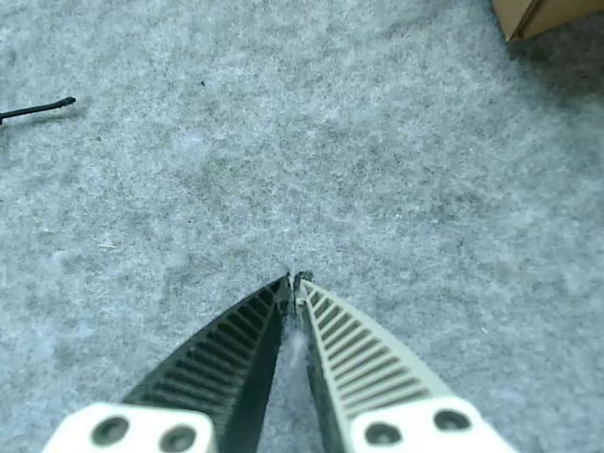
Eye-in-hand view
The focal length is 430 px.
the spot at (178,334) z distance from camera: 143 mm
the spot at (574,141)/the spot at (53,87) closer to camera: the spot at (574,141)
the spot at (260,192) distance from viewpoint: 141 mm
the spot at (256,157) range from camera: 142 mm
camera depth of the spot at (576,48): 126 mm
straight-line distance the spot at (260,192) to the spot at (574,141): 96 mm
